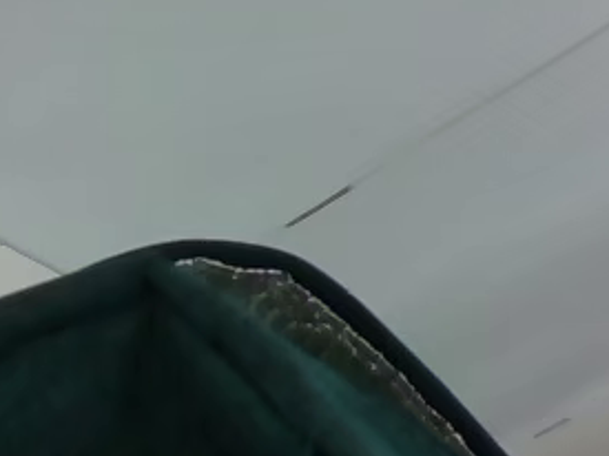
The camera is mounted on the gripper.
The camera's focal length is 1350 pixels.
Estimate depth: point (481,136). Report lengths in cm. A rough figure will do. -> ~77cm
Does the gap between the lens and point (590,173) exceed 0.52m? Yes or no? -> yes
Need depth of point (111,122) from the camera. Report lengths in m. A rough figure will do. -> ~0.60m
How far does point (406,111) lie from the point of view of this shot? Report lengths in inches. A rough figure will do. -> ~28in
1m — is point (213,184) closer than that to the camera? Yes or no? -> yes
